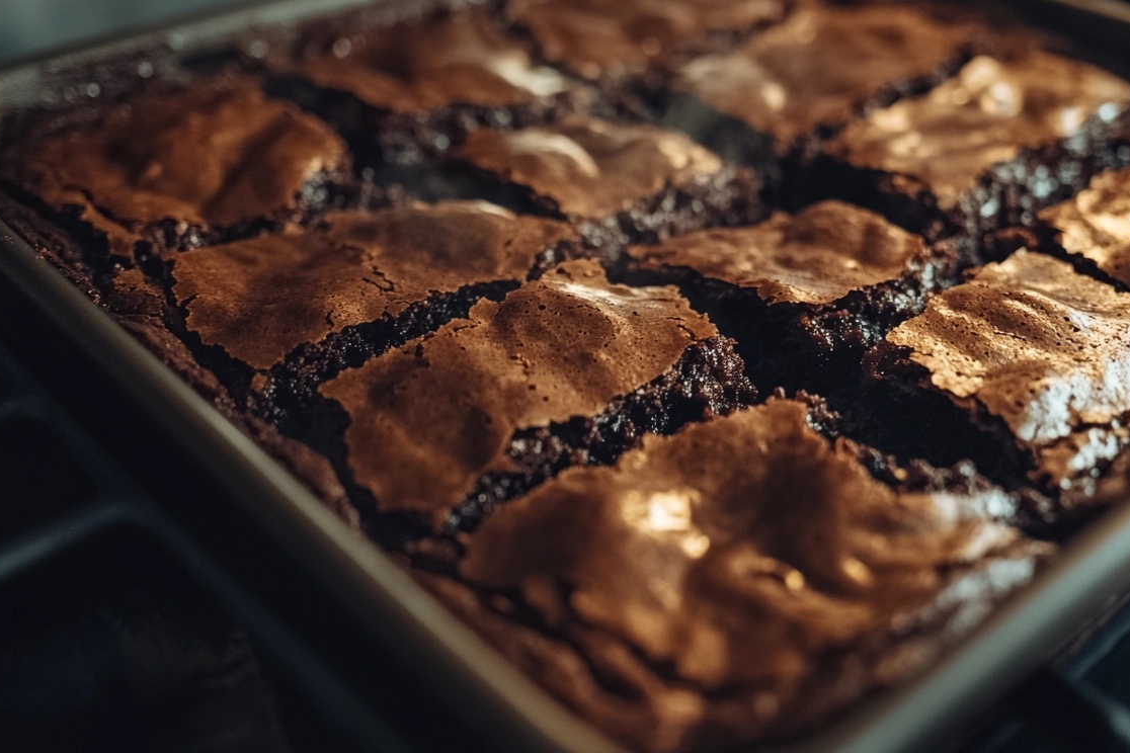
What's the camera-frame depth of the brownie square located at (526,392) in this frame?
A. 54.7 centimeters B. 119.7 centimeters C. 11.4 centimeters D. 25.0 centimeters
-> D
